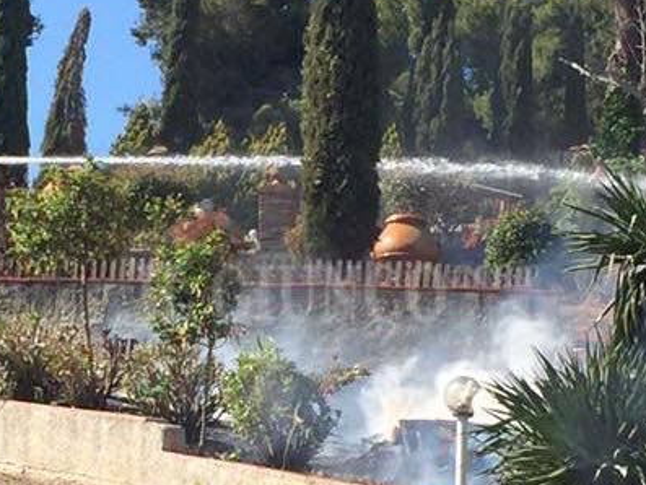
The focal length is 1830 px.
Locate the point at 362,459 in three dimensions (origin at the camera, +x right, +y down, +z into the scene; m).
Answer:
(0.29, 1.63, 13.72)

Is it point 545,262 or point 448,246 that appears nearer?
point 545,262

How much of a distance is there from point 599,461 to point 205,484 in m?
3.90

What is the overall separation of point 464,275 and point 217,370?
486 centimetres

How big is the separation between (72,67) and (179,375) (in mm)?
27043

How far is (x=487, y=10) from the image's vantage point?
5524 cm

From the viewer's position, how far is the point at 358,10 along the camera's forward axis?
76.1 feet

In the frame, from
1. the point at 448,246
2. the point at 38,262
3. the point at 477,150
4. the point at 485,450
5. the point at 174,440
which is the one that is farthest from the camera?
the point at 477,150

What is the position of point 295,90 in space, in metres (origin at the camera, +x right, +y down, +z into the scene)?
(-0.72, -3.98, 48.03)

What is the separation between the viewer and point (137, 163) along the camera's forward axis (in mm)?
32498

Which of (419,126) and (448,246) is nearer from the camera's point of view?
(448,246)

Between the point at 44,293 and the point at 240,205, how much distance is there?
1451 cm

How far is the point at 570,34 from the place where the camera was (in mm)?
53896

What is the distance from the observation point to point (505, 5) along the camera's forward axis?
2124 inches

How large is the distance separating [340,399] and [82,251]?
3435 mm

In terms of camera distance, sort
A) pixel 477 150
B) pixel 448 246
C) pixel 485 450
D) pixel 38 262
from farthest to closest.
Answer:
pixel 477 150 → pixel 448 246 → pixel 38 262 → pixel 485 450

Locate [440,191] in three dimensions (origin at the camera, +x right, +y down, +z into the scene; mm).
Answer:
(2152, -941, 33683)

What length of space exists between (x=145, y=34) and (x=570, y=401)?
142ft

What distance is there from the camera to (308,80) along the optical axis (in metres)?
22.9

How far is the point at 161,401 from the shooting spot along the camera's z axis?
1394 cm

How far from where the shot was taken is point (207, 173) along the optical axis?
33865 millimetres

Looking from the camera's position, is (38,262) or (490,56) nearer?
(38,262)

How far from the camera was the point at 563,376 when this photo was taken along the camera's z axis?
33.6 feet
